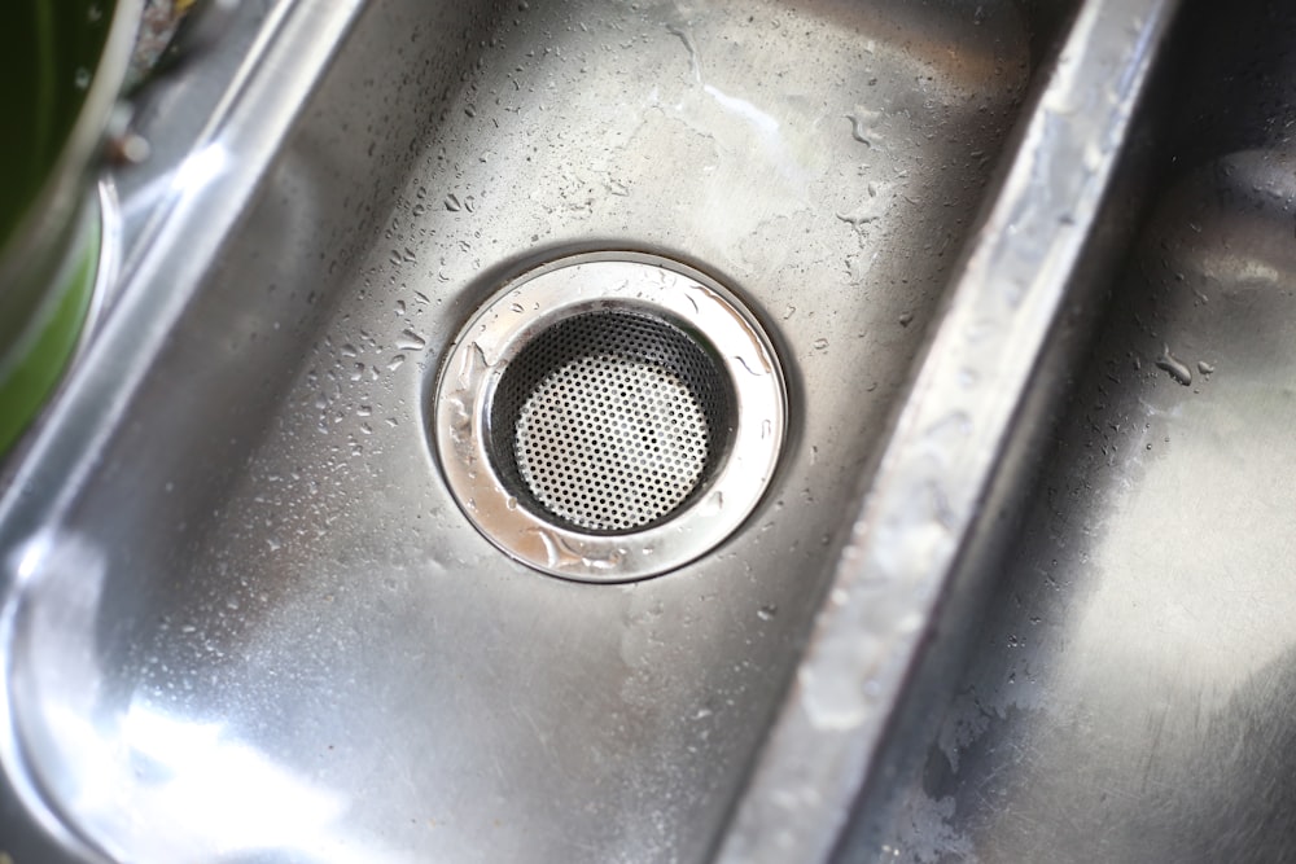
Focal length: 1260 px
Prompt: What distance separates the metal drain strainer near (608, 417) from the camera (millimeters)? A rough figure will do.
Response: 406

Prompt: What distance separates the point at (1102, 682) from the camera (millimeters)? A rough figure will do.
Response: 376

Prompt: What distance separates the point at (101, 476) from the camera (millimeters)? A rough figure will do.
Response: 319

